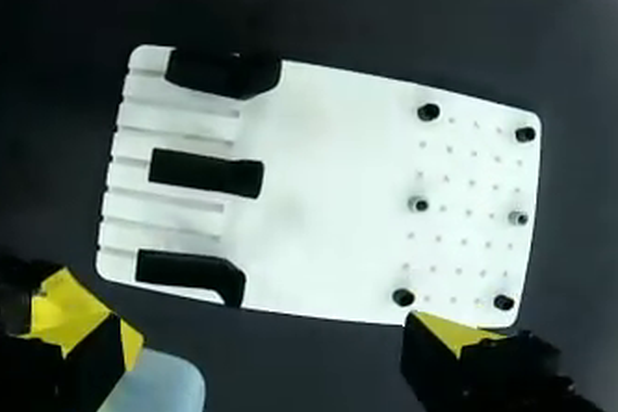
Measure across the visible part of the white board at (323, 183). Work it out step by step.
Actual size: about 15.7 cm
Opposite edges: (302, 315), (341, 71)
Size in pixels = sqrt((341 - 302)^2 + (315 - 71)^2) = 247 px
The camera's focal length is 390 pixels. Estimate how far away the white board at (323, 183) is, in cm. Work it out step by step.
Depth = focal length * actual size / size in pixels = 390 * 15.7 / 247 = 24.8 cm
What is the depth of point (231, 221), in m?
0.239
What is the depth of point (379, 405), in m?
0.241
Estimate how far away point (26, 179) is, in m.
0.247
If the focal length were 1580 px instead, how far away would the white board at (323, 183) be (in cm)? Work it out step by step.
Depth = focal length * actual size / size in pixels = 1580 * 15.7 / 247 = 100.4 cm
